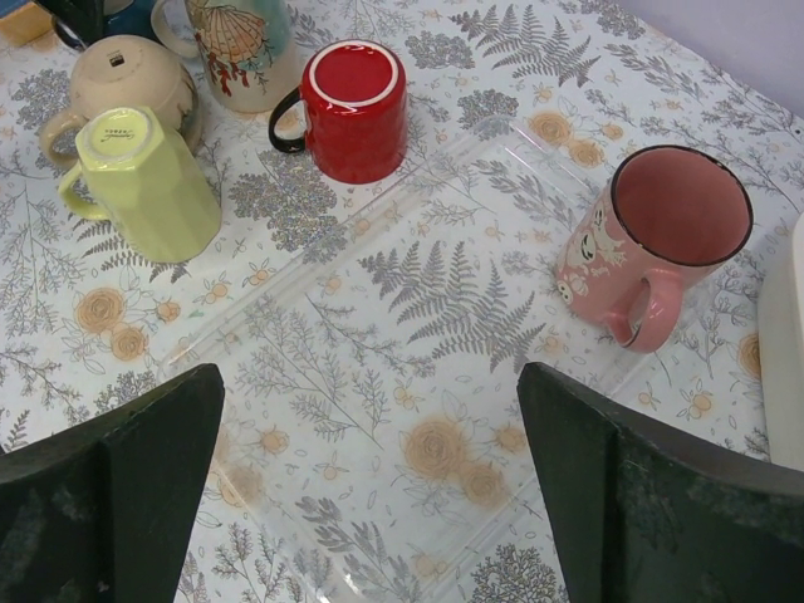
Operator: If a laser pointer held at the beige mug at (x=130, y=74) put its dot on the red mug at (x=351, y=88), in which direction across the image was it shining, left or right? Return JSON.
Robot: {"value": "right"}
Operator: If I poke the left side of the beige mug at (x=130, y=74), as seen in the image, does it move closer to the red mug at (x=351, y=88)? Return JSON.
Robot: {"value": "yes"}
